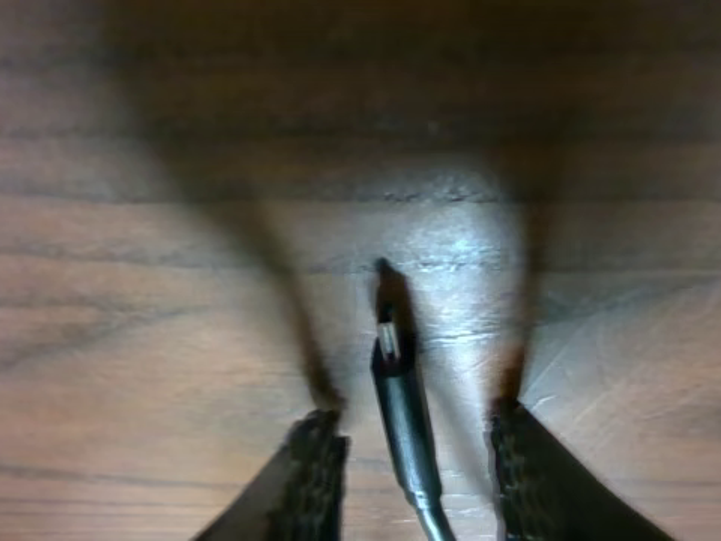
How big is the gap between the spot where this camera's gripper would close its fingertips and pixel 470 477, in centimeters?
3.5

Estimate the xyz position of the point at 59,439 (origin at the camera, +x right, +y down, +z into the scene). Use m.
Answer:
(-0.067, 0.038, 0.114)

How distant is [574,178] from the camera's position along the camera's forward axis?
56 mm

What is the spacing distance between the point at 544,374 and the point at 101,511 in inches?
5.34

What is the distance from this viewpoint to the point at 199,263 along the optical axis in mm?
70

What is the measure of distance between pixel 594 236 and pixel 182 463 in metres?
0.106

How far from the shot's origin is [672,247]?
0.203ft

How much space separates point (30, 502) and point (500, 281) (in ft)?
0.491

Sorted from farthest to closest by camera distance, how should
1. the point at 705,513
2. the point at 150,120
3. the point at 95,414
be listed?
the point at 705,513
the point at 95,414
the point at 150,120

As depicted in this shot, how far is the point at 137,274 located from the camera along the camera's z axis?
0.073 m

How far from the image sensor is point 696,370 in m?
0.081

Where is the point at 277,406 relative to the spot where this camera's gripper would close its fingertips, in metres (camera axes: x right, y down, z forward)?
(-0.024, -0.007, 0.003)

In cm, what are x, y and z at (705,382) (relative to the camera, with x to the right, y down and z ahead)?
(6.3, 2.1, 8.4)

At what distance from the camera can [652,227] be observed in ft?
0.196

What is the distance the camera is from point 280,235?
66 mm

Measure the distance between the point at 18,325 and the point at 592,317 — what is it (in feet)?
0.302

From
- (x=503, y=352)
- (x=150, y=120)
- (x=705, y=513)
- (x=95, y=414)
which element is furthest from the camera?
(x=705, y=513)

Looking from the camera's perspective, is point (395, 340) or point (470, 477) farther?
point (470, 477)

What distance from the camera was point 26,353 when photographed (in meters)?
0.089

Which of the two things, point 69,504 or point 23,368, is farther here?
point 69,504

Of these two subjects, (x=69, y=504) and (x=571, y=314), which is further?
(x=69, y=504)

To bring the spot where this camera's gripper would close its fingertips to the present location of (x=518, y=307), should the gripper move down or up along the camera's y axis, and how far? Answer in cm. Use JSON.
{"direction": "up", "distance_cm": 2.9}

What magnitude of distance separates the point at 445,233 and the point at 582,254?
1.9cm

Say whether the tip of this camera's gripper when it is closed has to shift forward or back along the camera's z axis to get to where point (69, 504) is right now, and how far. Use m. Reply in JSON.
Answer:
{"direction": "forward", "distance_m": 0.049}

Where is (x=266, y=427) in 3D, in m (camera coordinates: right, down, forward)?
(-0.020, 0.033, 0.105)

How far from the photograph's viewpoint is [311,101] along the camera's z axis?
52 mm

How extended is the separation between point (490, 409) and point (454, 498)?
4.8 cm
